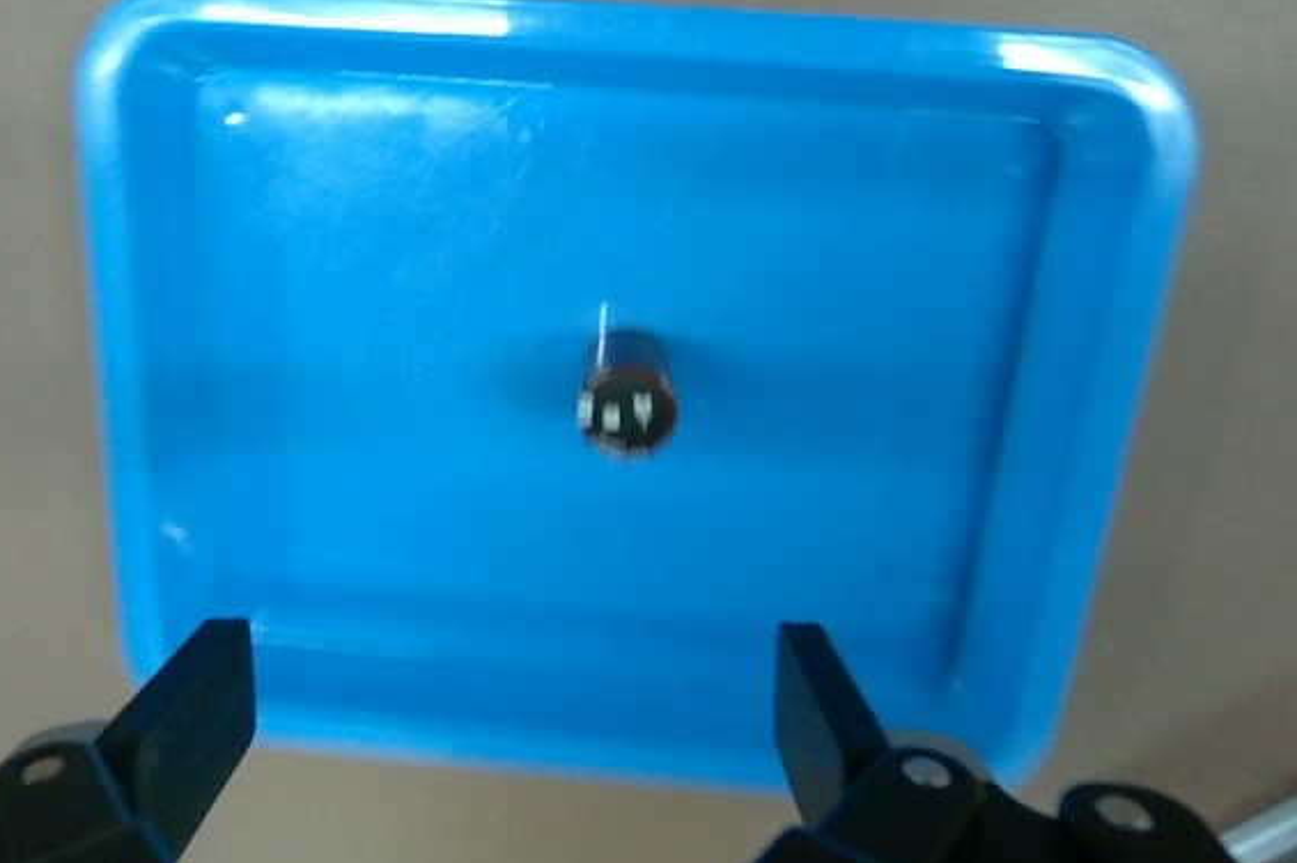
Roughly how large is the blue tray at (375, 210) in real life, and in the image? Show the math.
True size ≈ 33.2 cm
Edge pixels: (98, 357), (1131, 423)
Size in pixels = √((1131 - 98)² + (423 - 357)²) = 1035 px
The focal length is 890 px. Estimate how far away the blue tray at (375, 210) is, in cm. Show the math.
Depth = focal length · true size / size in pixels = 890 · 33.2 / 1035 = 28.5 cm
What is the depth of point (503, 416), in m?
0.316
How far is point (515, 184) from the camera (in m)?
0.294
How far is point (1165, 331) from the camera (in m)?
0.299
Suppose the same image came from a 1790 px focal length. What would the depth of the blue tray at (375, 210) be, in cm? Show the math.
Depth = focal length · true size / size in pixels = 1790 · 33.2 / 1035 = 57.4 cm
